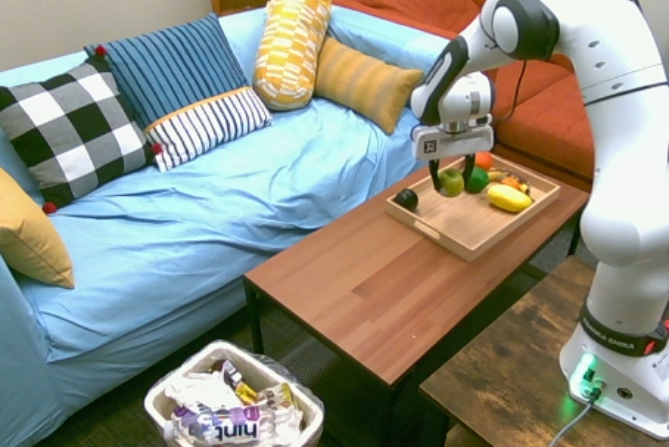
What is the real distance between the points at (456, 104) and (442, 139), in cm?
18.3
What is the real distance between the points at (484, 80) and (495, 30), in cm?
23.2
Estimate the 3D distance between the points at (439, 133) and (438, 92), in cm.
22.9
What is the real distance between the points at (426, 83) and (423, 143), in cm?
21.5
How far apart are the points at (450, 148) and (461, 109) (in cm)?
18.9
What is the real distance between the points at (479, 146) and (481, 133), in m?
0.03
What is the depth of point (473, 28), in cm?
106.2
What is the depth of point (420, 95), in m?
1.22
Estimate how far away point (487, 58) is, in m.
1.06
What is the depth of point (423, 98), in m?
1.21
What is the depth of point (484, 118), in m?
1.37
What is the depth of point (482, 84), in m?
1.23
